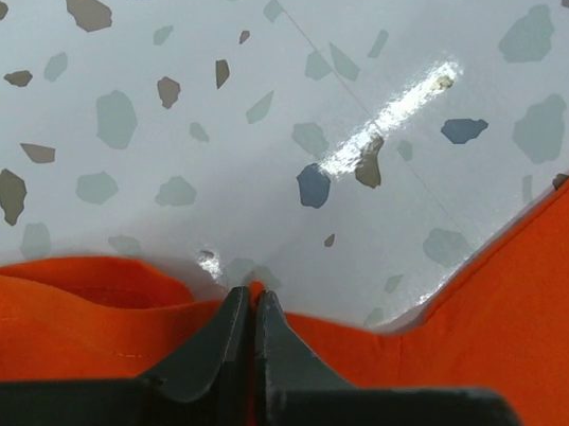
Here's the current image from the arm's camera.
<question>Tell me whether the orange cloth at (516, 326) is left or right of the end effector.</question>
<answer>Right.</answer>
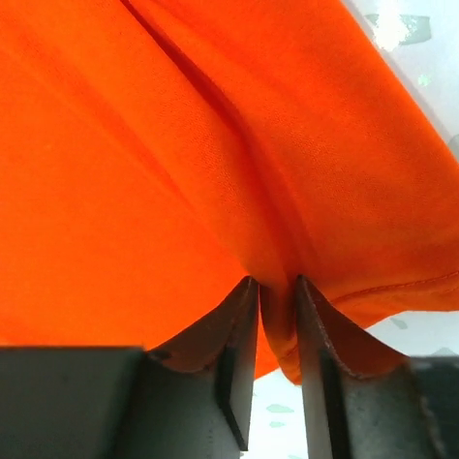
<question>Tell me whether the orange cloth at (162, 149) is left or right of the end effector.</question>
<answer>Left.</answer>
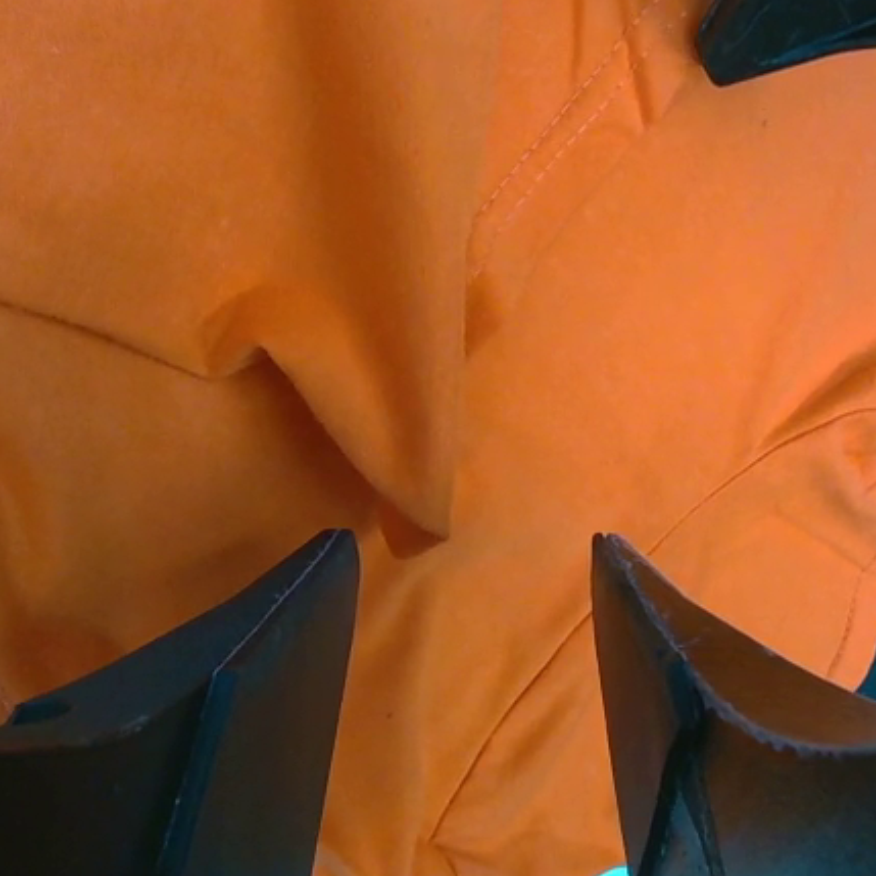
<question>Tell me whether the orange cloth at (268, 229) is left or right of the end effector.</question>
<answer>Left.</answer>
